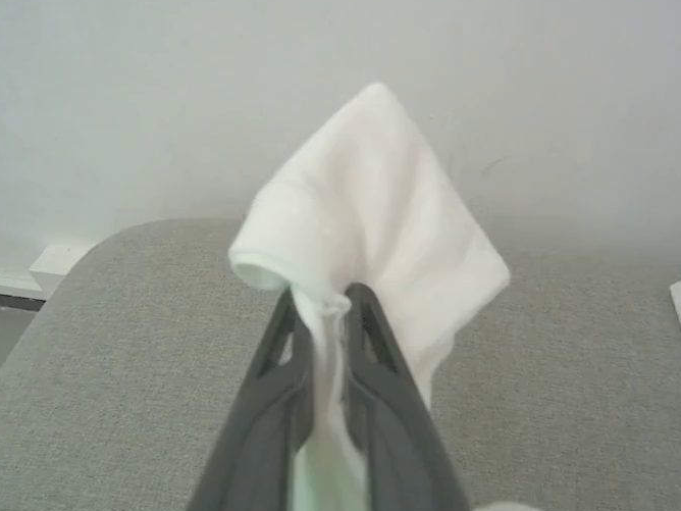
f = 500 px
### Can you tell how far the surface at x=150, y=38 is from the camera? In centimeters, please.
About 41.3 cm.

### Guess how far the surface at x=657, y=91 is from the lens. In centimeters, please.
About 35.8 cm.

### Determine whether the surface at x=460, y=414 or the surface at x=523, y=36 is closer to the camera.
The surface at x=460, y=414.

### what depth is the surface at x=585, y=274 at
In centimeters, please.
About 36.8 cm.

